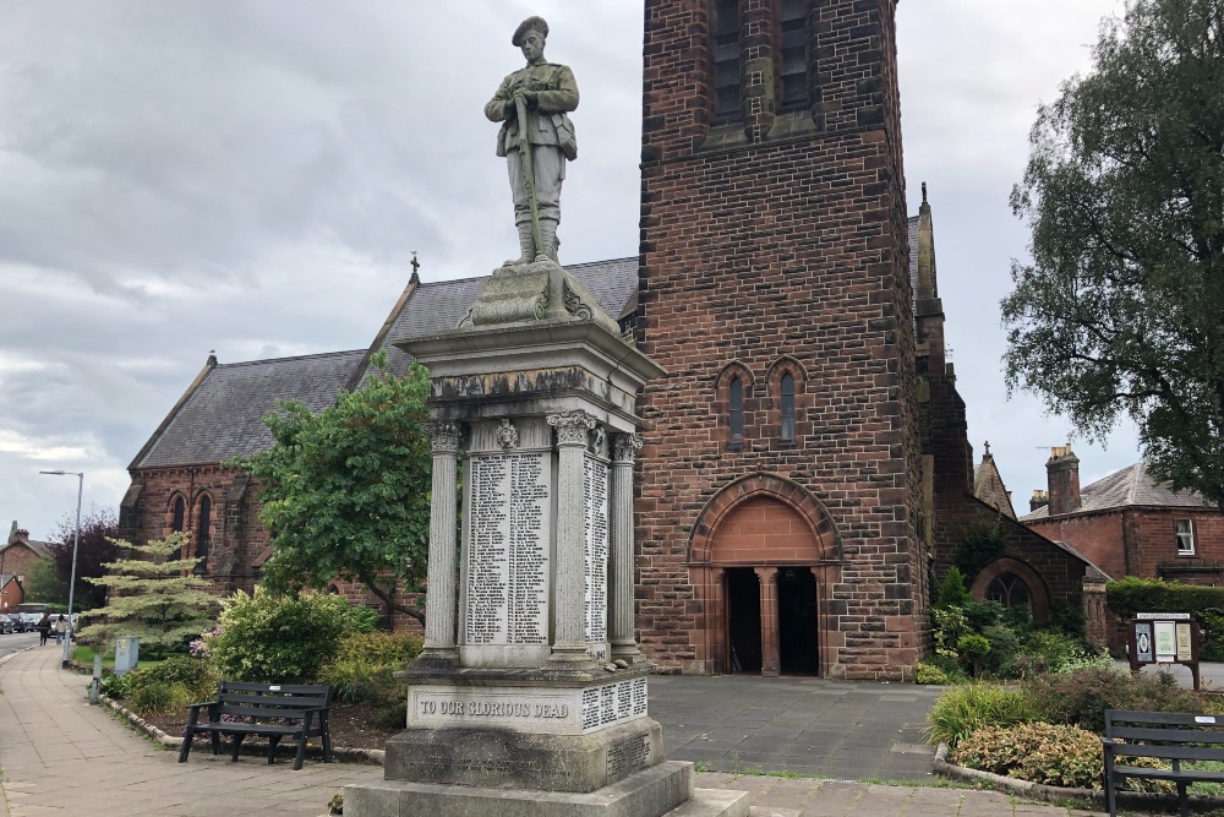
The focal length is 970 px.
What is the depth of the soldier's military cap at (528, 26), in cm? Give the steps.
Endpoints: (511, 40), (548, 26)
True size ≈ 35.6 cm
Size in pixels = √((548 - 511)² + (40 - 26)²) = 40 px
Depth = focal length · true size / size in pixels = 970 · 35.6 / 40 = 863.3 cm
